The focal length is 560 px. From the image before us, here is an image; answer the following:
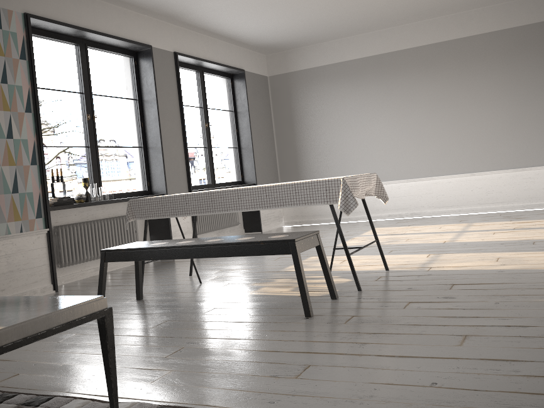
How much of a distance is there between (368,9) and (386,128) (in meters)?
2.03

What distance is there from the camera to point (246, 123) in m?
8.84

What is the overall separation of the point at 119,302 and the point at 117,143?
48.4 metres

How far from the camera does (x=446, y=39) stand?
8208 millimetres

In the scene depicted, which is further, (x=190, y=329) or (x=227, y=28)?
(x=227, y=28)

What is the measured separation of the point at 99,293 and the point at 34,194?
166 centimetres

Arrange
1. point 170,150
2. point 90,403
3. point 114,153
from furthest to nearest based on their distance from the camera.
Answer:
point 114,153, point 170,150, point 90,403

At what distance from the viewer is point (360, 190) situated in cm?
396

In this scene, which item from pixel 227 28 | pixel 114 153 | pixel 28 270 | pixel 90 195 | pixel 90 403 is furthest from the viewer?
pixel 114 153

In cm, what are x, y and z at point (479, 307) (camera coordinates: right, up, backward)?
(114, -57, -306)

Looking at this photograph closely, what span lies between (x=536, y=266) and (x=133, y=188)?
166 ft

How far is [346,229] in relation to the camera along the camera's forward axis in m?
7.91

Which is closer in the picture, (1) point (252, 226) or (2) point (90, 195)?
(2) point (90, 195)

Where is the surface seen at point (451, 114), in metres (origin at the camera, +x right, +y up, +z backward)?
(2.71, 1.35, -8.29)

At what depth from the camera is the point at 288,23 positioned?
25.4 ft

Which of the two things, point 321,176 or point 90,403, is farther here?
point 321,176

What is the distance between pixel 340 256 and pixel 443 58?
434 cm

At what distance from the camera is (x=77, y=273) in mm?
5899

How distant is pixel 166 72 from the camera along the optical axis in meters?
7.04

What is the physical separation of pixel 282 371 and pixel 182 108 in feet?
17.5

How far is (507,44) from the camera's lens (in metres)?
7.84

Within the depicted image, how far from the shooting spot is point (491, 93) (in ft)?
26.3

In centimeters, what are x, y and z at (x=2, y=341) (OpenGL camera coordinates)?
(-70, -36, -149)
